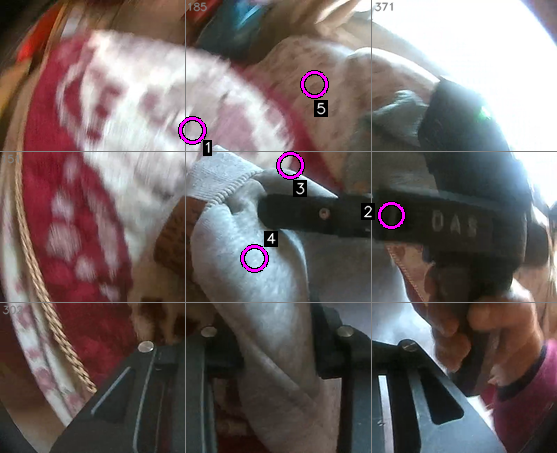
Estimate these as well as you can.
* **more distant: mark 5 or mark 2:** mark 5
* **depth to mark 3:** 0.373 m
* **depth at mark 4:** 0.100 m
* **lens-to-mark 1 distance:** 0.197 m
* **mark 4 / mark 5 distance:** 0.553 m
